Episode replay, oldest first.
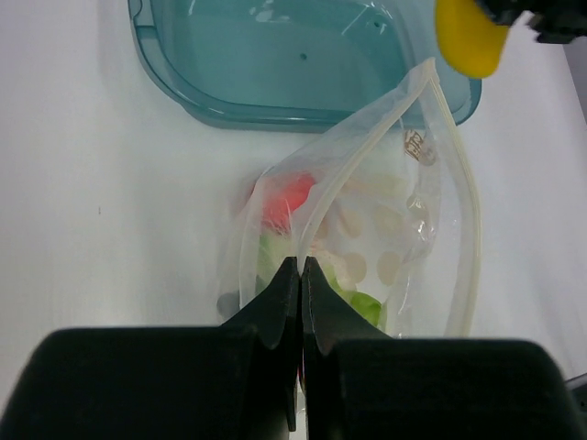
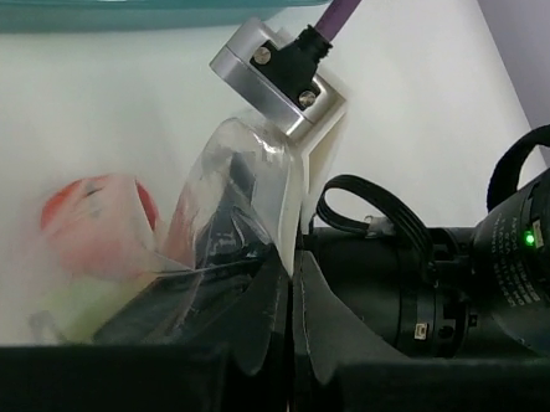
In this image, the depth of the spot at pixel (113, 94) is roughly 14.3 inches.
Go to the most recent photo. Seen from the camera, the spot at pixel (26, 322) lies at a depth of 11.7 inches.
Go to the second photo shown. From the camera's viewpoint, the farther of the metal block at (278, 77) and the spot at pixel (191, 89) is the spot at pixel (191, 89).
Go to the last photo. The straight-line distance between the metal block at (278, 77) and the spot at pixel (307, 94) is 0.4 inches.
